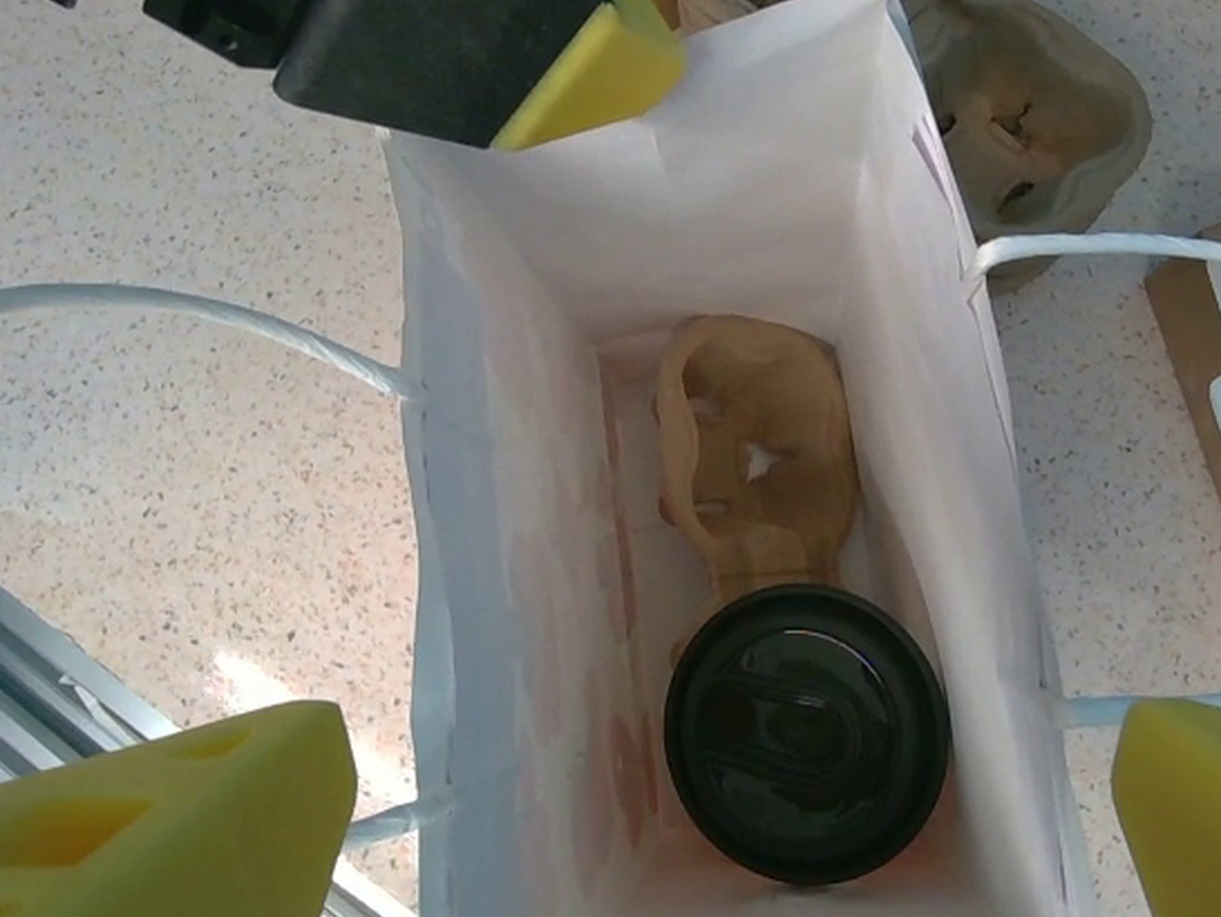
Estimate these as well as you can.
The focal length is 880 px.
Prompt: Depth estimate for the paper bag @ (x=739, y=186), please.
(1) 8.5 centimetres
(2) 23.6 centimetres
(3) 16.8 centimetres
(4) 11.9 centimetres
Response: 2

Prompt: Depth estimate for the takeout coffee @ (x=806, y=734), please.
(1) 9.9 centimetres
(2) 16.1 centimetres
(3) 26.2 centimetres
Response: 3

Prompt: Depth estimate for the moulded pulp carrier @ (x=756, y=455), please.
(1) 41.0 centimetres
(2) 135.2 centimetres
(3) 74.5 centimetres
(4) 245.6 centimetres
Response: 1

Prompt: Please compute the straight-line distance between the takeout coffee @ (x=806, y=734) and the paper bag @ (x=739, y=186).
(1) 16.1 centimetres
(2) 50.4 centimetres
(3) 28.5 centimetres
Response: 1

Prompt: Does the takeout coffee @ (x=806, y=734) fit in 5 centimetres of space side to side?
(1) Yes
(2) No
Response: 2

